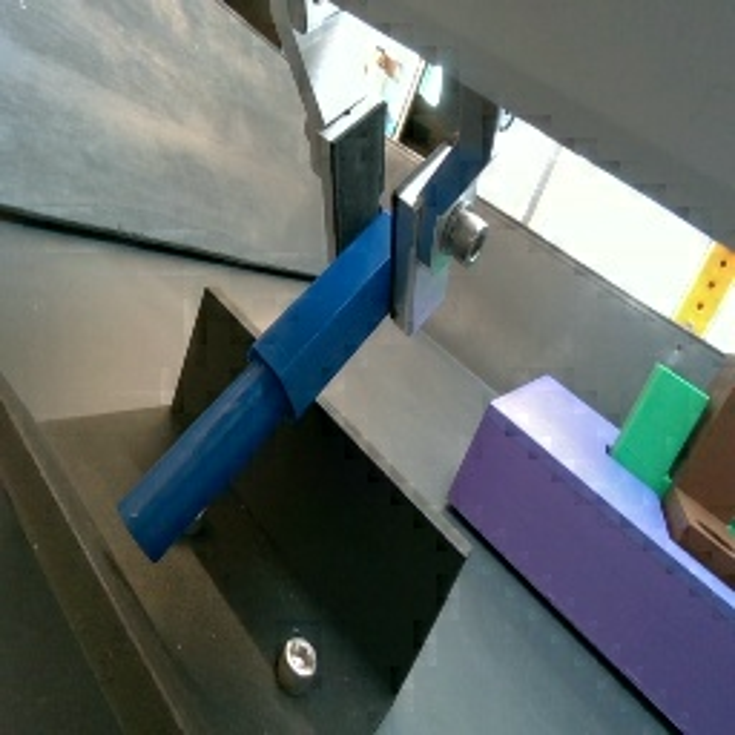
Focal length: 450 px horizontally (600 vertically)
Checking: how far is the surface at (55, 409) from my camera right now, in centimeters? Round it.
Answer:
16
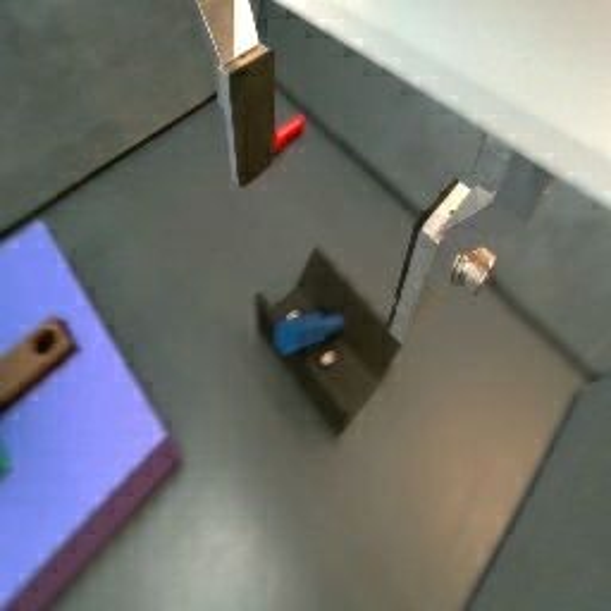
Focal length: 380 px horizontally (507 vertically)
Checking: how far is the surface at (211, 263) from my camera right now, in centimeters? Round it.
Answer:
43
